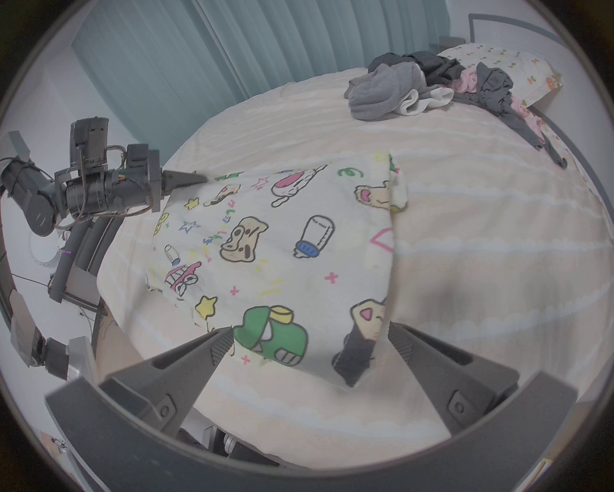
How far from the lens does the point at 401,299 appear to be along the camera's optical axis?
0.398 ft

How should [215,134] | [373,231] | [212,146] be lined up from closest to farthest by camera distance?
[373,231] → [212,146] → [215,134]

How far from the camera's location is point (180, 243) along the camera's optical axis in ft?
0.489

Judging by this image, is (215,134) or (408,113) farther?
(215,134)

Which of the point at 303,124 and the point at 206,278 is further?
the point at 303,124

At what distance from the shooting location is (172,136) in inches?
54.15

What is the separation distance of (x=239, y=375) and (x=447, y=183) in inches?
12.09

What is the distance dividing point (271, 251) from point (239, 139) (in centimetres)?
48.3

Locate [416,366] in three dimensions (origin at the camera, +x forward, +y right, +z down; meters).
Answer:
(0.061, 0.054, 0.059)

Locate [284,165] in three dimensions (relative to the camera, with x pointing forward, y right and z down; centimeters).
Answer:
(26.1, -3.8, -13.7)

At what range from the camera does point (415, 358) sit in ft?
0.206

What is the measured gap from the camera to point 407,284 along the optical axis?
4.92 inches

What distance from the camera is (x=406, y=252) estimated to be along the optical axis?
139 millimetres

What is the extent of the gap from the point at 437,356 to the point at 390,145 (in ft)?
0.879

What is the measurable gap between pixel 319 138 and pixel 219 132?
23.73 inches

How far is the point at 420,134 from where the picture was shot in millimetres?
209

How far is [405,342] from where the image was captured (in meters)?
0.073

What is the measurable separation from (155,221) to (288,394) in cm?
51.5

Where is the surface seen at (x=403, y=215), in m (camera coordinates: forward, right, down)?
(0.158, 0.102, -0.033)

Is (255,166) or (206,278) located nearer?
(206,278)

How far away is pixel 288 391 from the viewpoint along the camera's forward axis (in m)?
0.109

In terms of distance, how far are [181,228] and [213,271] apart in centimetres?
8.6

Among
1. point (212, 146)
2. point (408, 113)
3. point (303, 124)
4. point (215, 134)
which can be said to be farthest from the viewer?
point (215, 134)
